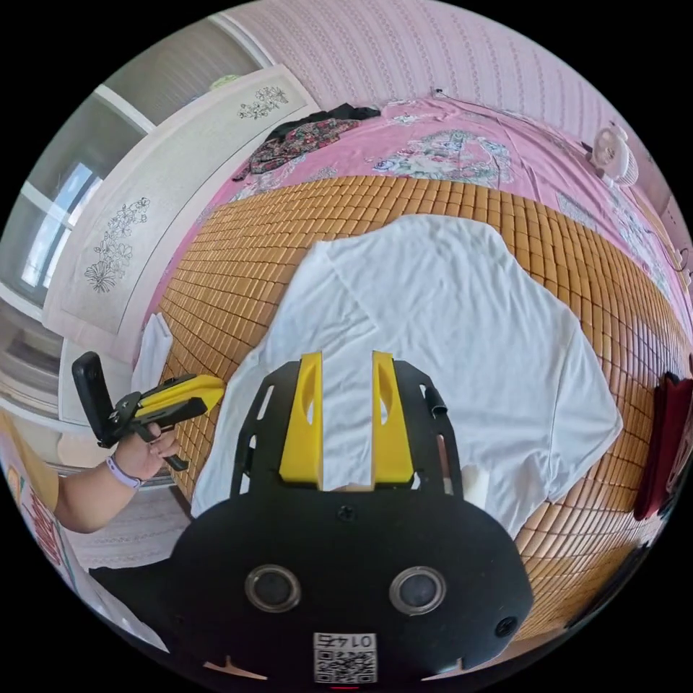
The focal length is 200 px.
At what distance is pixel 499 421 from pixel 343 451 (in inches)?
7.51

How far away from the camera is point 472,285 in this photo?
0.762 feet

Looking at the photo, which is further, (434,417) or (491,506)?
(491,506)

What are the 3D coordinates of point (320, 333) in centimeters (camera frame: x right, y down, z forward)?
(-3.9, -3.0, 29.1)

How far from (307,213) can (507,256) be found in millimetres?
403

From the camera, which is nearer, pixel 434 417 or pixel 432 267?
pixel 434 417

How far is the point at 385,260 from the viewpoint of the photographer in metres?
0.28

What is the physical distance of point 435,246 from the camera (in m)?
0.26

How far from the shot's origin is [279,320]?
0.996 ft

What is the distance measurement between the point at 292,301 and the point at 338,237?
149 mm

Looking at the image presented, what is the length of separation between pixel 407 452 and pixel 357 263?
0.29m

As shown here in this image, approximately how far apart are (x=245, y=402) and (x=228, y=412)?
0.05 m

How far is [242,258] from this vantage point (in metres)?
0.42

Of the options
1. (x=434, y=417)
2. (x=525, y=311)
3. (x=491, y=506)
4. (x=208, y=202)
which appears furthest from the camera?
(x=208, y=202)

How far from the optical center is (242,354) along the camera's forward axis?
0.34m

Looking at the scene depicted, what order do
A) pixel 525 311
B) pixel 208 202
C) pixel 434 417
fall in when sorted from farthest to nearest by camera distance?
pixel 208 202, pixel 525 311, pixel 434 417

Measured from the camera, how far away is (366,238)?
0.30 meters

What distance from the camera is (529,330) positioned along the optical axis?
0.638 ft

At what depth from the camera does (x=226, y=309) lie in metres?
0.39

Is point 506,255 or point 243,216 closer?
point 506,255

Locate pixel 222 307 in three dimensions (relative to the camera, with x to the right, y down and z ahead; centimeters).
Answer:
(-28.1, -10.5, 39.8)

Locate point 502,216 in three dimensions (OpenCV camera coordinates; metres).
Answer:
(0.266, -0.237, 0.240)

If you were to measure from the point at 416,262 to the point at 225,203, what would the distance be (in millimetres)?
889
